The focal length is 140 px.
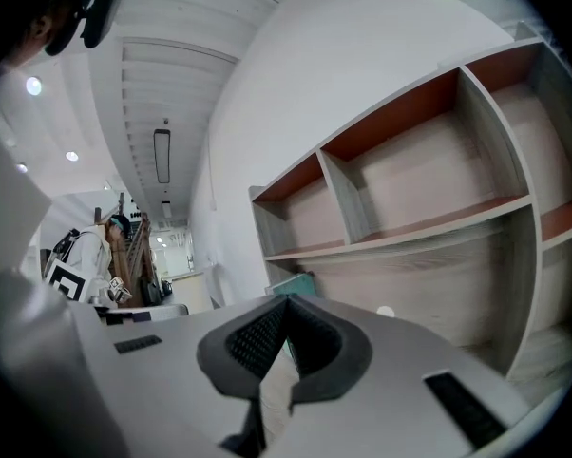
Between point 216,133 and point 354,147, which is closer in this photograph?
point 354,147

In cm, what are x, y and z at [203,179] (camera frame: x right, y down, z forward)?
(-113.3, -68.3, 177.2)

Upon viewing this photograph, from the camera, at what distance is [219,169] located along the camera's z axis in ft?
3.92

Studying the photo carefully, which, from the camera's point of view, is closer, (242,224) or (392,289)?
(392,289)

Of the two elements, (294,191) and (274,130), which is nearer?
(294,191)

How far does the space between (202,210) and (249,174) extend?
4.964 ft

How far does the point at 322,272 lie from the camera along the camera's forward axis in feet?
1.52

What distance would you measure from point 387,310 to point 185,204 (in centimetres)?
472.4

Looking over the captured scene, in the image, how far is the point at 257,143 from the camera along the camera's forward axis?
0.69 m

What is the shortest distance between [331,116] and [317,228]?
1.208ft

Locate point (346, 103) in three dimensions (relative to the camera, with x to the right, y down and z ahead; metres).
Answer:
(0.179, -0.374, 0.326)

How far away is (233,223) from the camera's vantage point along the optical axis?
1.04m

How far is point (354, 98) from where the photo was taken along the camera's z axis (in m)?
0.30

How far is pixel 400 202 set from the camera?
27.9cm

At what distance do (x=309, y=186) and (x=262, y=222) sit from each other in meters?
0.20

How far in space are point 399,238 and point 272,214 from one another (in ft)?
1.35

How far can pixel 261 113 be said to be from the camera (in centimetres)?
64.3

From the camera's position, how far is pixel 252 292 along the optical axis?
0.93 meters

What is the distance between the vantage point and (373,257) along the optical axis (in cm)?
32.9

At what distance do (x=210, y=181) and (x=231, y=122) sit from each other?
0.74 m

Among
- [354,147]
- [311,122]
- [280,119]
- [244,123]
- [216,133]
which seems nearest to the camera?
[354,147]

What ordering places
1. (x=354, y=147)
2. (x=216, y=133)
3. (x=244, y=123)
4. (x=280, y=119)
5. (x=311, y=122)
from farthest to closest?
(x=216, y=133) > (x=244, y=123) > (x=280, y=119) > (x=311, y=122) > (x=354, y=147)

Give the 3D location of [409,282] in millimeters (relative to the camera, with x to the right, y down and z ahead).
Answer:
(294, 129, 268)
